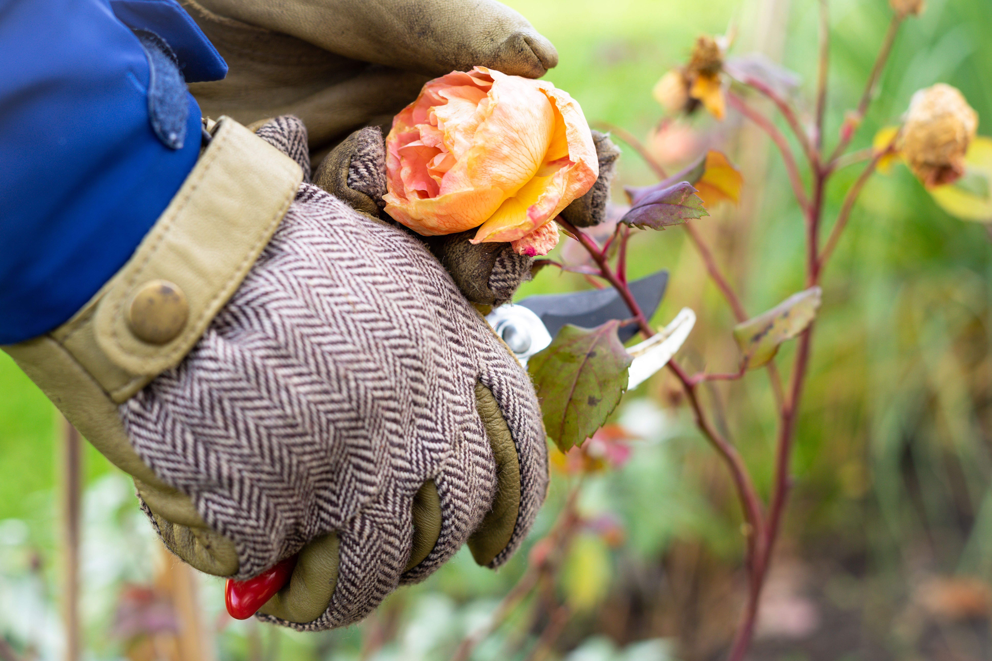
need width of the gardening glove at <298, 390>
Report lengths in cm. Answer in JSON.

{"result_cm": 10.8}

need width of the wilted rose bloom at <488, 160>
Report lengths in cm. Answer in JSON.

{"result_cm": 6.3}

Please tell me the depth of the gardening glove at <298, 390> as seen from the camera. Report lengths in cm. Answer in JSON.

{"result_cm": 25.6}

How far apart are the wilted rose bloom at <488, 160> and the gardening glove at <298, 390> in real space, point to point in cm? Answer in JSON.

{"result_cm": 8.7}

